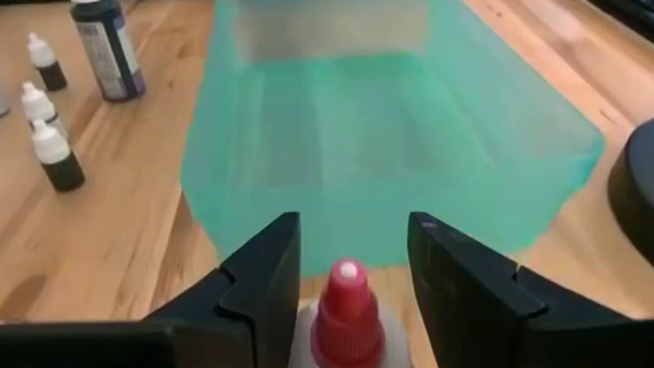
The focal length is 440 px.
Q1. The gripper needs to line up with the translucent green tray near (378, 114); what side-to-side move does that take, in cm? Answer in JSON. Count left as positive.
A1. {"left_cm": -3.4}

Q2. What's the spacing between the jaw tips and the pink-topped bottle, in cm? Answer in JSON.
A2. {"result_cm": 3.4}

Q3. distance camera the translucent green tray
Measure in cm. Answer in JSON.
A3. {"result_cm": 32.7}

